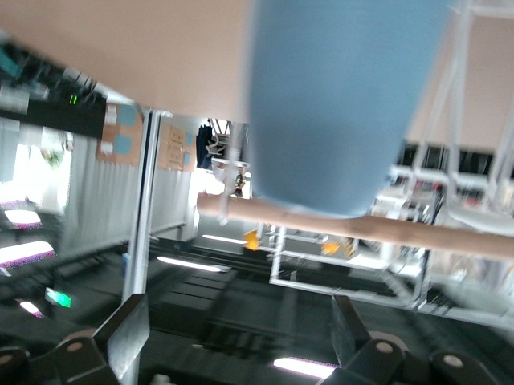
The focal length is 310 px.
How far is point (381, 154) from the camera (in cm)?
12.0
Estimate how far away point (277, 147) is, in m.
0.12
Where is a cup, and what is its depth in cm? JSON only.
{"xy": [337, 104], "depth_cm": 11.0}
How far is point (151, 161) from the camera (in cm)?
91.4
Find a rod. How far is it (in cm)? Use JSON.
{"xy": [434, 233], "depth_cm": 16.3}
